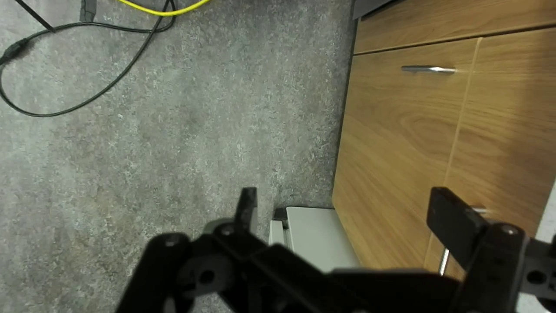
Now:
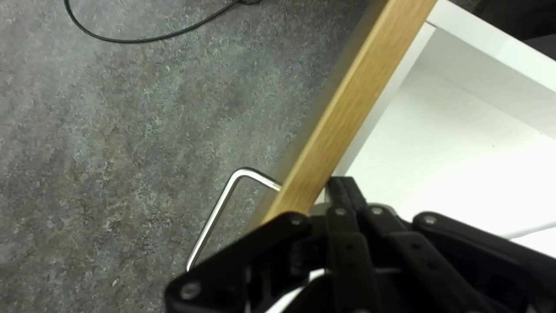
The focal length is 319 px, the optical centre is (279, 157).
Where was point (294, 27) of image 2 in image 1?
[213, 33]
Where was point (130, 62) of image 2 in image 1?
[85, 125]
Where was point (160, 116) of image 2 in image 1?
[133, 160]
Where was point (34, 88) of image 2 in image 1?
[12, 183]
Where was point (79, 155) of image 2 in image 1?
[79, 224]
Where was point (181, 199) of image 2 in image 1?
[184, 222]
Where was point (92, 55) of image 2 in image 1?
[49, 134]
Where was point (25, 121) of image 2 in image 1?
[17, 215]
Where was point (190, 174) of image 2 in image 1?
[181, 198]
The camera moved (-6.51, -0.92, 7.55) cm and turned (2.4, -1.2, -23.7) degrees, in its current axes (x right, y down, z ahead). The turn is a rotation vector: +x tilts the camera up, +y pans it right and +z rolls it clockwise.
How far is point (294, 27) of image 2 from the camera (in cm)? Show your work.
In image 1: (213, 33)
Lens distortion: small
Corrected for the turn = (213, 33) rotated by (-2.4, 1.2, 23.7) degrees = (272, 34)
Disparity in x = 272 - 294 = -22 px
Pixels from centre = 272 - 279 = -7 px
Depth = (focal length * move right - pixels from centre * move ahead) / disparity = (319 * (-6.51) - (-7) * 7.55) / (-22) = (-2076.69 - (-52.85)) / (-22) = -2023.84 / (-22) = 92.0 cm
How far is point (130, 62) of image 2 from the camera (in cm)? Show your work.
In image 1: (85, 125)
Lens distortion: small
Corrected for the turn = (85, 125) rotated by (-2.4, 1.2, 23.7) degrees = (121, 66)
Disparity in x = 121 - 130 = -9 px, too small to triangulate
Estimated depth: about 98.1 cm
